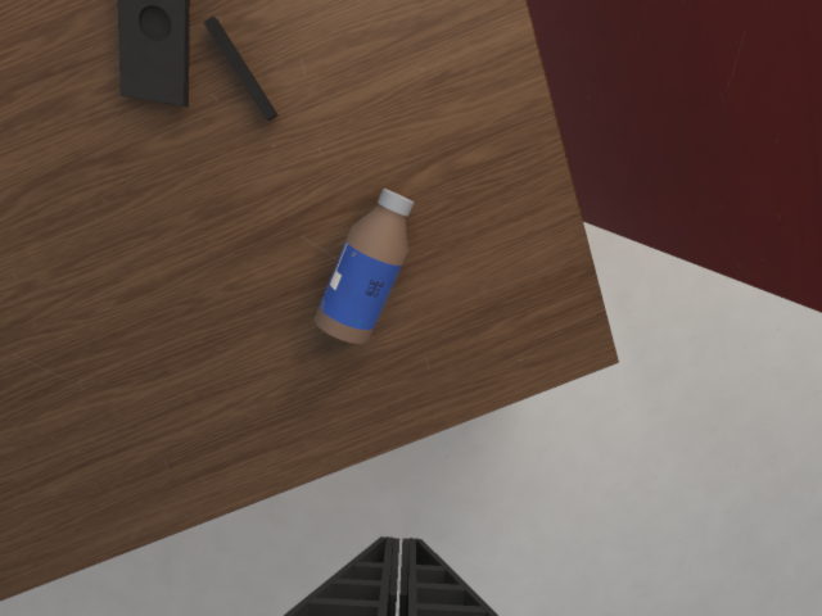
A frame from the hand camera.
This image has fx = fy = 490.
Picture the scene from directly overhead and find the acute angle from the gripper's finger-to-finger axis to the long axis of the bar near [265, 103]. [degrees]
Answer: 57
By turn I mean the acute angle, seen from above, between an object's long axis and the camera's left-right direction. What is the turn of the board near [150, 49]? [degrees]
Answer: 81
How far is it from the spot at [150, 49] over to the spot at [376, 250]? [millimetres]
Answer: 243
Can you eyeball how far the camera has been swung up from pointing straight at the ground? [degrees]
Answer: 20
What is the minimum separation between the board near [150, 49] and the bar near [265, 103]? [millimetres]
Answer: 15
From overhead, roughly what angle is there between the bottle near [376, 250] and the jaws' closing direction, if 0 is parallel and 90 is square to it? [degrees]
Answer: 69
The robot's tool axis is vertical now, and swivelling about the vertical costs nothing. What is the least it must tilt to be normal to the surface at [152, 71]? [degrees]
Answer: 0
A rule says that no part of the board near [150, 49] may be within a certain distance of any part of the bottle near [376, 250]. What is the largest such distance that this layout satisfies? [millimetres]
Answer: 171
